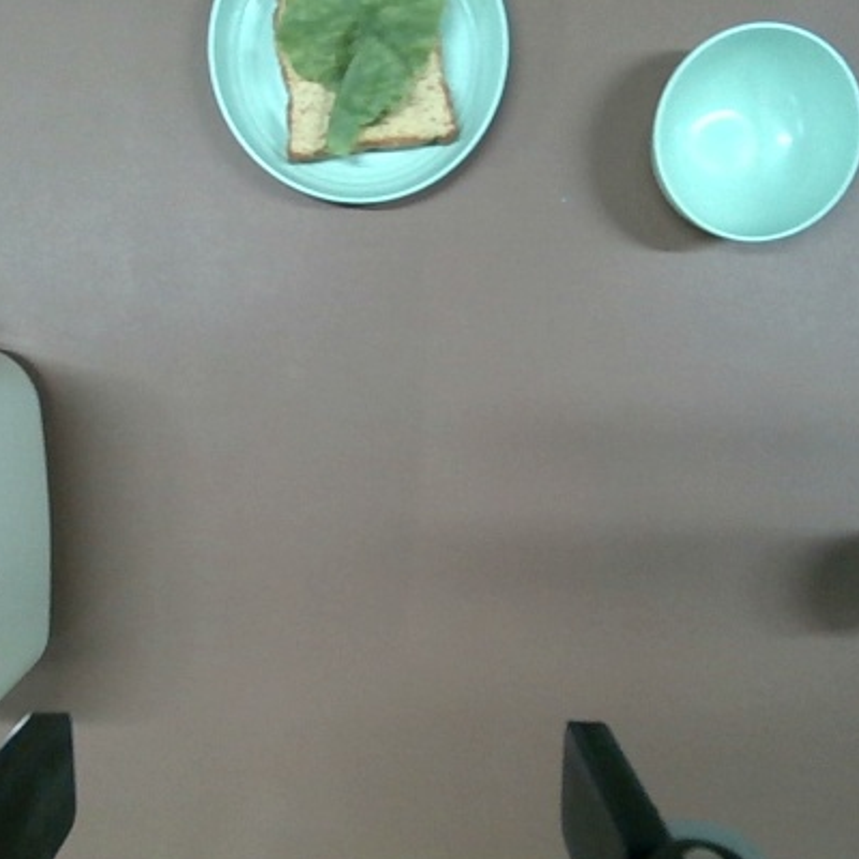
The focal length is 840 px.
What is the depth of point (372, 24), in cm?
54.2
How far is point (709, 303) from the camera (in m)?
0.601
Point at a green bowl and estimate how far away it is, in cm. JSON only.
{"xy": [759, 132], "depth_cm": 56.8}
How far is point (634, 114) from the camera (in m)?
0.581
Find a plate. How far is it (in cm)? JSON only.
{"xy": [248, 86], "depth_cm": 56.7}
